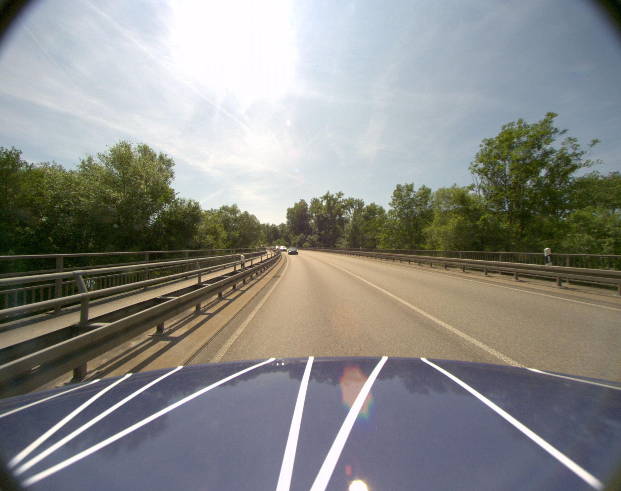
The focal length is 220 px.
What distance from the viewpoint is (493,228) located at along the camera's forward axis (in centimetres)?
1520

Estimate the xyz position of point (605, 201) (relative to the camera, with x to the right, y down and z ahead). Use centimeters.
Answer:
(5966, -939, 4431)

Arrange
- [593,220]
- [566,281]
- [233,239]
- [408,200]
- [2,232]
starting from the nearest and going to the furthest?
[566,281] → [2,232] → [593,220] → [408,200] → [233,239]

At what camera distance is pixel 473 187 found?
677 inches

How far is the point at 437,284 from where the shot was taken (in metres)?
8.89

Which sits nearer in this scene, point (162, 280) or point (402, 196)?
point (162, 280)

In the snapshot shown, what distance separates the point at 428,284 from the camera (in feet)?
29.1

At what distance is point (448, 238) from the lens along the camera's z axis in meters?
17.5

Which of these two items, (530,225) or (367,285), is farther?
(530,225)

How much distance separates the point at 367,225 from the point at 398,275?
5926 cm

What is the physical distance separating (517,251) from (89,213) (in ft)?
102

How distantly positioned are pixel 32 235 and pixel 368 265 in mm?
24470

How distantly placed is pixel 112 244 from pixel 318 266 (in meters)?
16.8

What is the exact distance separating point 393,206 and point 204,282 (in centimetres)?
3185

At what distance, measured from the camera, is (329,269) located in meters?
15.6

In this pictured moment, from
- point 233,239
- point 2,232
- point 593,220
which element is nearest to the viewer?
point 2,232

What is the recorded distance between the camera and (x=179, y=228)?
68.7ft

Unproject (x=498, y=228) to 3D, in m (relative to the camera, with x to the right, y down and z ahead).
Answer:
(12.56, -1.30, 14.66)

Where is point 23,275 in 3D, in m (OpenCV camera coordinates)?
(-19.76, 1.85, 14.95)

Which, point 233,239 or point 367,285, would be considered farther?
point 233,239

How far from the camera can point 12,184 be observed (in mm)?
14810

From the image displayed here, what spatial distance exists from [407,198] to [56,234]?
38.1m

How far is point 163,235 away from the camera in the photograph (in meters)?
20.6
